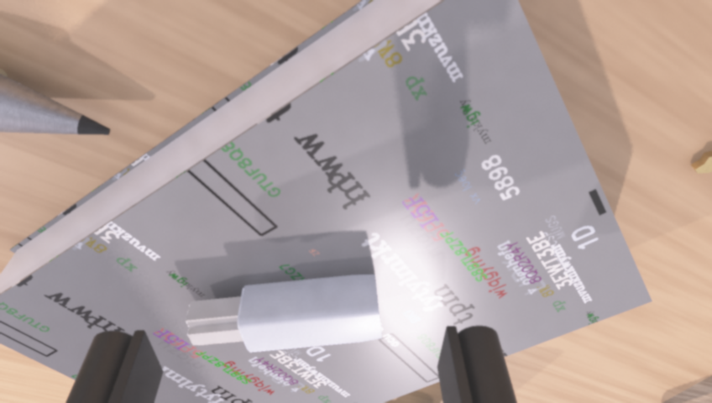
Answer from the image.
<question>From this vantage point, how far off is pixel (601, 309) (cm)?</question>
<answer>16</answer>
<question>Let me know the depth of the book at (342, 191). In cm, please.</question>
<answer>12</answer>
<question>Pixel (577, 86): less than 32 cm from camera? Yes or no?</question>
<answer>yes</answer>
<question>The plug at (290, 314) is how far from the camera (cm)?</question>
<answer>13</answer>
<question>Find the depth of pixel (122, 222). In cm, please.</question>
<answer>12</answer>
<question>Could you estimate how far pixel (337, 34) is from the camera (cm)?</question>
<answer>12</answer>
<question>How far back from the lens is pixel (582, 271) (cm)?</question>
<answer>14</answer>
